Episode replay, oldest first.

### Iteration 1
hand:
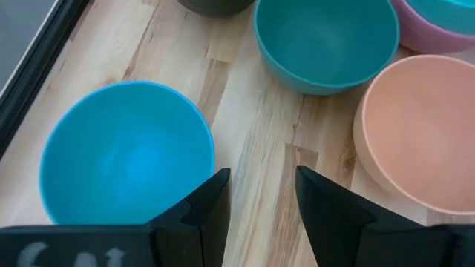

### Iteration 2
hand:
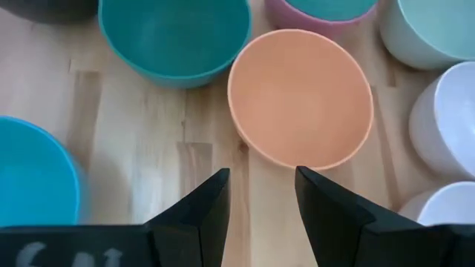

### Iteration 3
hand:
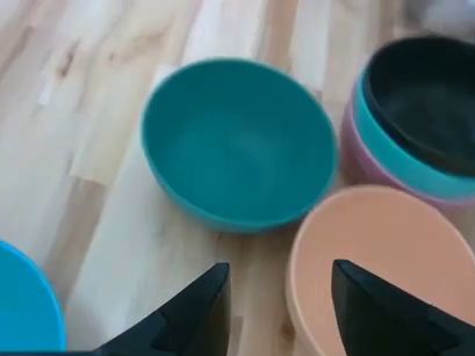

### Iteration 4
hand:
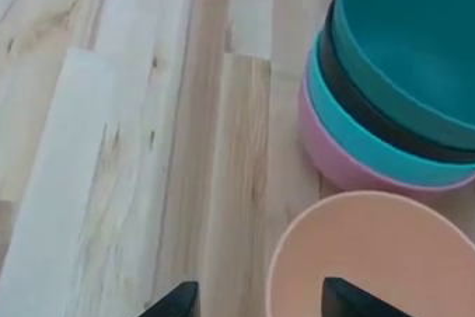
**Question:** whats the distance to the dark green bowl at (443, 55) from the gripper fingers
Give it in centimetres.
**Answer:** Around 32.5 cm.

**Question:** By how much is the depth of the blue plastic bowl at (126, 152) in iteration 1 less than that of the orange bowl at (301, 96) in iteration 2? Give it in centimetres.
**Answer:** 4.2 cm.

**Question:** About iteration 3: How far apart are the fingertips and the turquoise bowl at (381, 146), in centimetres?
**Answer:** Around 22.4 cm.

